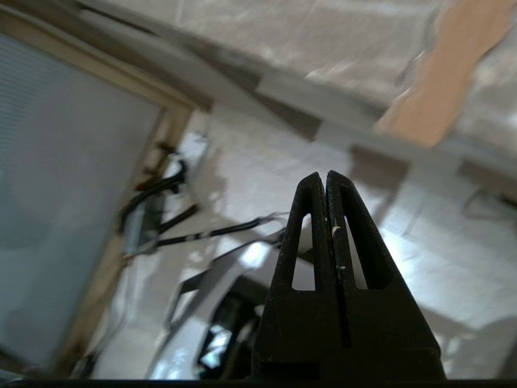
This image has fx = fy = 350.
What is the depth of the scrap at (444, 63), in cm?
16.0
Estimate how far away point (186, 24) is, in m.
0.212
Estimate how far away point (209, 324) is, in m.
0.867
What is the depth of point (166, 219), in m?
1.254
